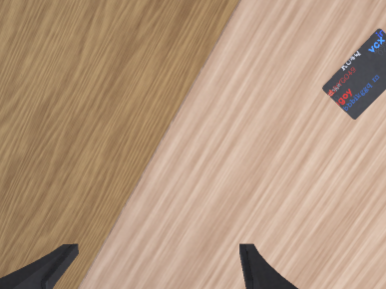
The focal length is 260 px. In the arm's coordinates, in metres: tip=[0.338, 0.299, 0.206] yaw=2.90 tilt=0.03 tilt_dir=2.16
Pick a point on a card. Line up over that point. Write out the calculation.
Card: pixel (367, 74)
Going straight down, the gripper lands at: (186, 142)
Offset right in the image ≈ 0.198 m
Offset up in the image ≈ 0.075 m
Image right, in the arm's axes = (cos(yaw), sin(yaw)) = (cos(2.90), sin(2.90)) = (-0.971, 0.239)
Image up, in the arm's axes = (-sin(yaw), cos(yaw)) = (-0.239, -0.971)
Move = offset right × image right + offset up × image up = 0.198 × (-0.971, 0.239) + 0.075 × (-0.239, -0.971) = (-0.210, -0.026) m
Target = tip + move = (0.338, 0.299) + (-0.210, -0.026) = (0.128, 0.273) m
Distance to move = √((-0.210)² + (-0.026)²) = 0.212 m
Lined up to begin with (within 0.02 m)? 0.212 ≥ 0.02, so no
